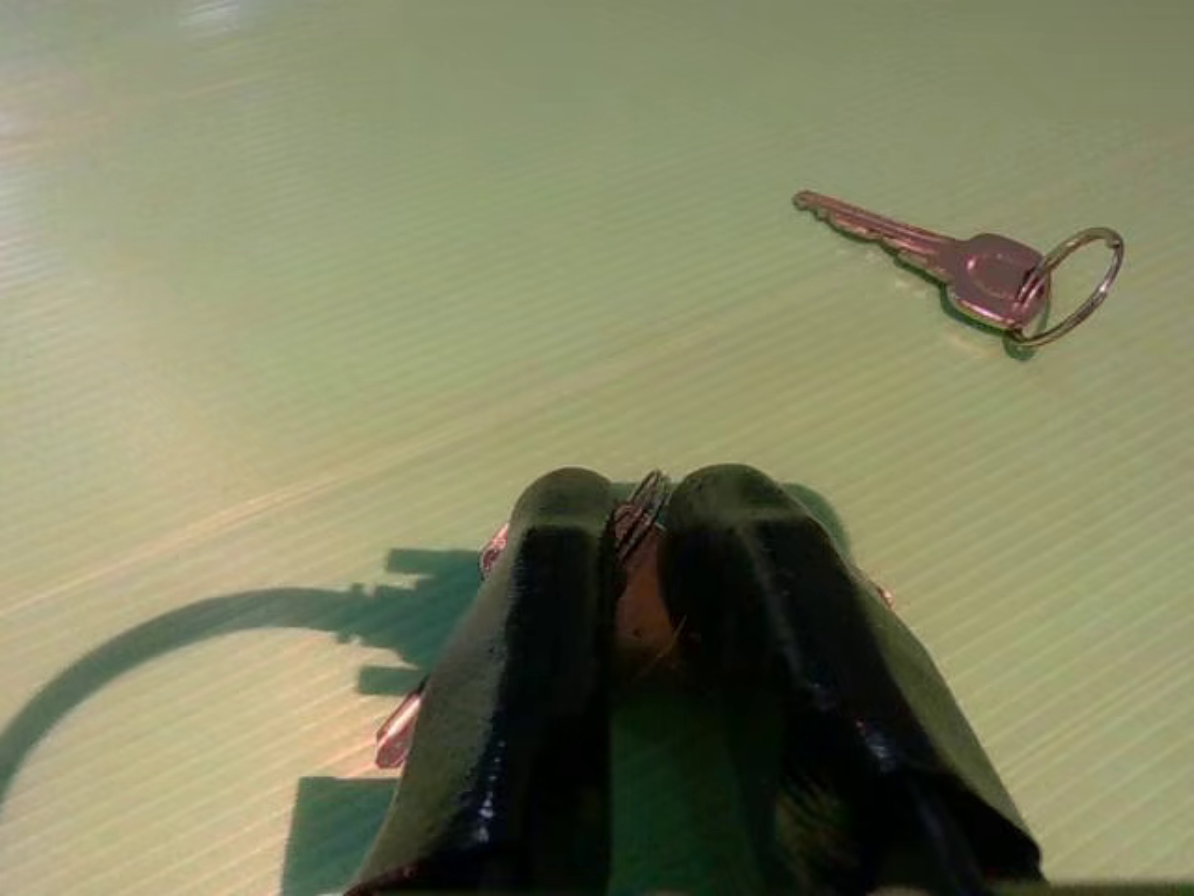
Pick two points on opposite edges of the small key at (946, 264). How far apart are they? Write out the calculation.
True size ≈ 4.2 cm
Edges: (832, 226), (1048, 298)
Apparent size = √((1048 - 832)² + (298 - 226)²) = 228 px
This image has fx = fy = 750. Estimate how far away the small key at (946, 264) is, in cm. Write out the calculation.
Distance from the camera = focal length × true size / apparent size = 750 × 4.2 / 228 = 13.8 cm
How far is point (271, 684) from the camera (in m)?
0.104
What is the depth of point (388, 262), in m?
0.142
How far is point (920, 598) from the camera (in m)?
0.113
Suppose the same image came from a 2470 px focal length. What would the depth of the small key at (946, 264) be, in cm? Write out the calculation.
Distance from the camera = focal length × true size / apparent size = 2470 × 4.2 / 228 = 45.5 cm
